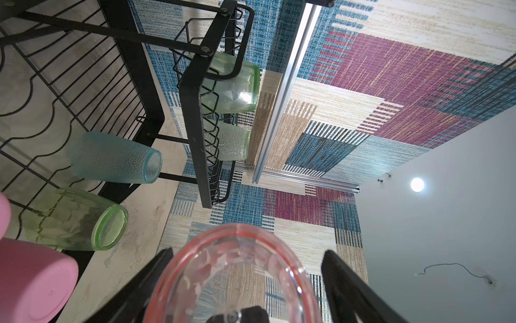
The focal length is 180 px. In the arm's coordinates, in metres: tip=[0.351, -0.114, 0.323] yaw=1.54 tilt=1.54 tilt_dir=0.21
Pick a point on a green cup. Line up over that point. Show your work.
Green cup: pixel (75, 222)
Spot straight below the gripper: left of the picture
Offset right in the picture: about -0.099 m (measured parallel to the ground, though from here the point appears right of the landing spot)
Offset up in the picture: about -0.146 m
Picture right, in the arm's axes = (cos(yaw), sin(yaw)) = (cos(1.54), sin(1.54)) = (0.031, 1.000)
Picture up, in the arm's axes = (-sin(yaw), cos(yaw)) = (-1.000, 0.031)
Move = offset right * picture right + offset up * picture up = -0.099 * (0.031, 1.000) + (-0.146) * (-1.000, 0.031) = (0.143, -0.104) m
Goal = tip + move = (0.351, -0.114) + (0.143, -0.104) = (0.494, -0.218) m
Length of the move = sqrt(0.143^2 + (-0.104)^2) = 0.177 m
Lined up before the move (within 0.02 m)? 0.177 >= 0.02, so no
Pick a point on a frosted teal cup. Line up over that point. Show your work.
Frosted teal cup: pixel (114, 158)
Spot straight below the gripper: left of the picture
Offset right in the picture: about -0.026 m (measured parallel to the ground, though from here the point appears right of the landing spot)
Offset up in the picture: about -0.205 m
Picture right, in the arm's axes = (cos(yaw), sin(yaw)) = (cos(1.54), sin(1.54)) = (0.031, 1.000)
Picture up, in the arm's axes = (-sin(yaw), cos(yaw)) = (-1.000, 0.031)
Move = offset right * picture right + offset up * picture up = -0.026 * (0.031, 1.000) + (-0.205) * (-1.000, 0.031) = (0.204, -0.032) m
Goal = tip + move = (0.351, -0.114) + (0.204, -0.032) = (0.555, -0.146) m
Length of the move = sqrt(0.204^2 + (-0.032)^2) = 0.206 m
Lined up before the move (within 0.02 m)? 0.206 >= 0.02, so no
